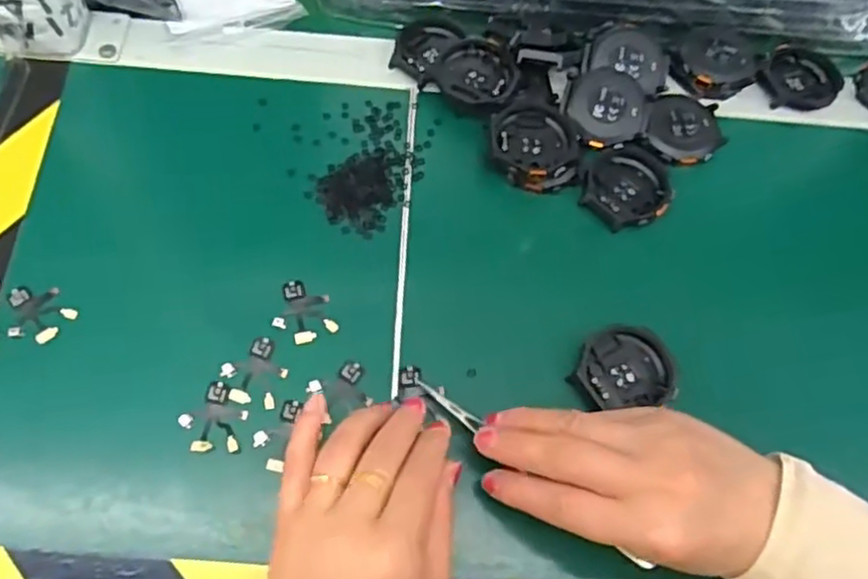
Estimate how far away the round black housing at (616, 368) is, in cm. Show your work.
Endpoints: (568, 377), (676, 377)
True size ≈ 5.6 cm
Apparent size = 676 − 568 = 108 px
Focal length ≈ 690 px
Distance = focal length × true size / apparent size = 690 × 5.6 / 108 = 35.8 cm
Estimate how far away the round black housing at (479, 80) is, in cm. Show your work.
Endpoints: (444, 50), (511, 101)
True size ≈ 5.1 cm
Apparent size = √((511 − 444)² + (101 − 50)²) = 84 px
Distance = focal length × true size / apparent size = 690 × 5.1 / 84 = 41.9 cm
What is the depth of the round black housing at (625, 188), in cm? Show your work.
Endpoints: (581, 191), (672, 191)
True size ≈ 5.3 cm
Apparent size = 672 − 581 = 91 px
Distance = focal length × true size / apparent size = 690 × 5.3 / 91 = 40.2 cm
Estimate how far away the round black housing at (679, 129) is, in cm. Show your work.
Endpoints: (643, 138), (725, 138)
True size ≈ 5.0 cm
Apparent size = 725 − 643 = 82 px
Distance = focal length × true size / apparent size = 690 × 5.0 / 82 = 42.1 cm
